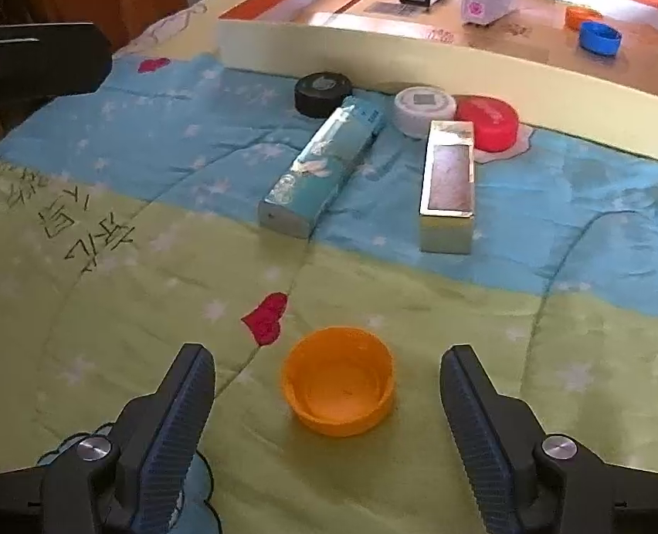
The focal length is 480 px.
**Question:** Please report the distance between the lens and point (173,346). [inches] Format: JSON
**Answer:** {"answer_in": 5.8}

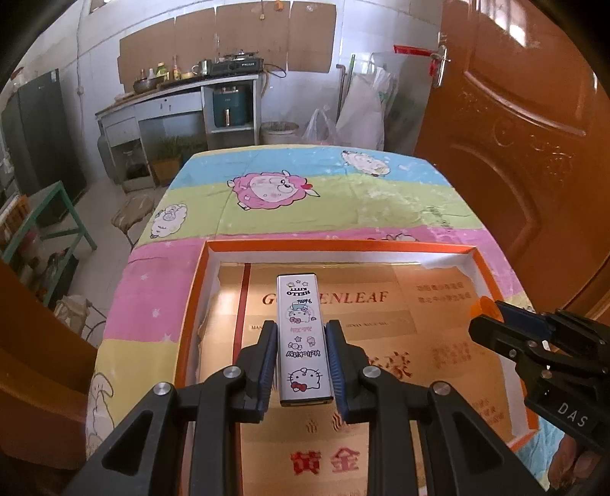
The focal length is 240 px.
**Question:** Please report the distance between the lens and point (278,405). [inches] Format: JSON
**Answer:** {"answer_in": 5.7}

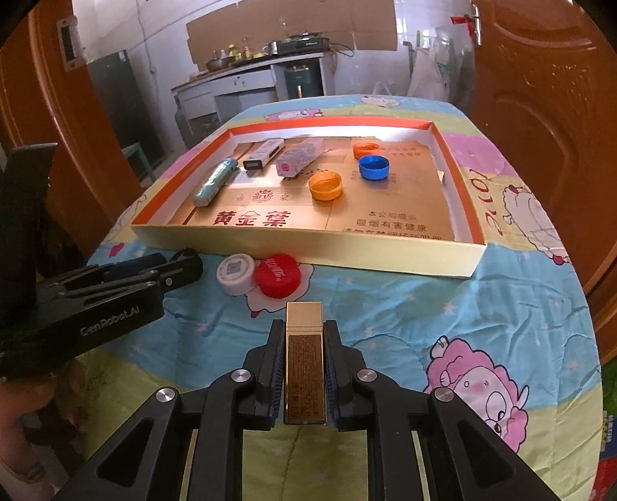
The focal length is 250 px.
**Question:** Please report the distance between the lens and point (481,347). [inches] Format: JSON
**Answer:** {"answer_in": 4.5}

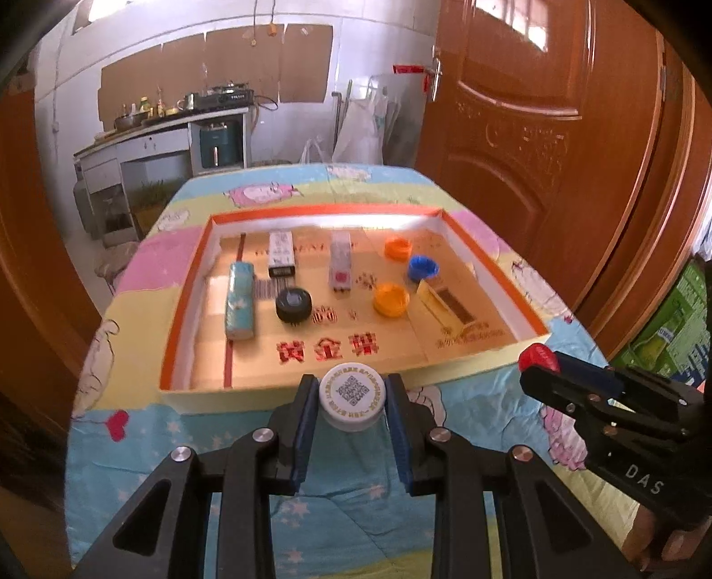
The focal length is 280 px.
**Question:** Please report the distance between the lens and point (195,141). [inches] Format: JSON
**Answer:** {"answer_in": 49.1}

